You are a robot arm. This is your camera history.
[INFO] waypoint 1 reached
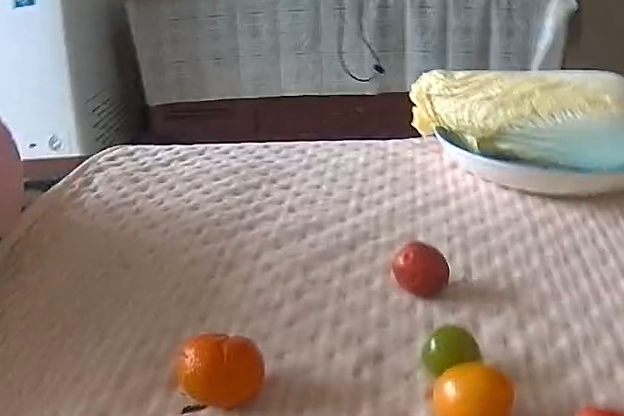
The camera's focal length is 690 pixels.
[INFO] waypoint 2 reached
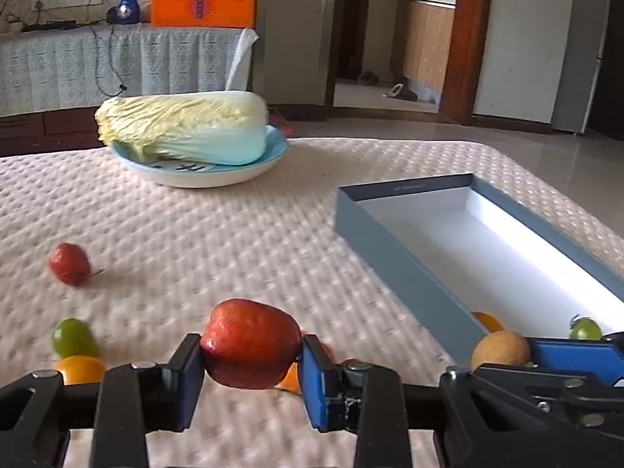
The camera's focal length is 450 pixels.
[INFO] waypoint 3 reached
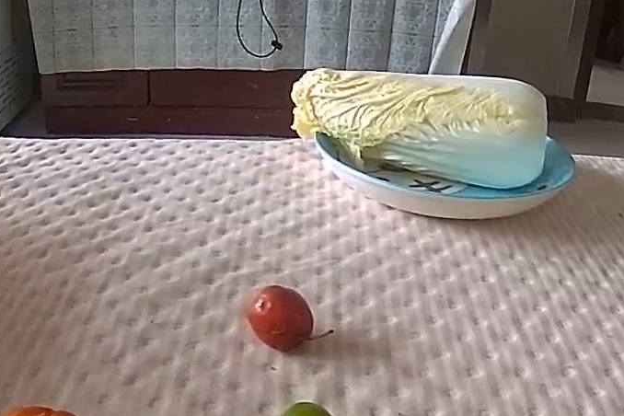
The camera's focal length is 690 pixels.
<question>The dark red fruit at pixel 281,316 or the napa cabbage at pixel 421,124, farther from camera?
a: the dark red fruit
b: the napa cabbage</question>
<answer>b: the napa cabbage</answer>
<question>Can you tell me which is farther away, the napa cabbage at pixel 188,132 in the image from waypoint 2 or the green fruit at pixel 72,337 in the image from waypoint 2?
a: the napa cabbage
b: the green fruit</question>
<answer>a: the napa cabbage</answer>
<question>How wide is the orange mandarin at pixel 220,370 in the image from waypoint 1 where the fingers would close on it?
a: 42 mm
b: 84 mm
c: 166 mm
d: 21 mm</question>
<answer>a: 42 mm</answer>
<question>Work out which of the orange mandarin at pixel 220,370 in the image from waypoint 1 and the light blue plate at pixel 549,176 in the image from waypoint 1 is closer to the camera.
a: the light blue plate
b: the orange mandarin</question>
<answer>b: the orange mandarin</answer>
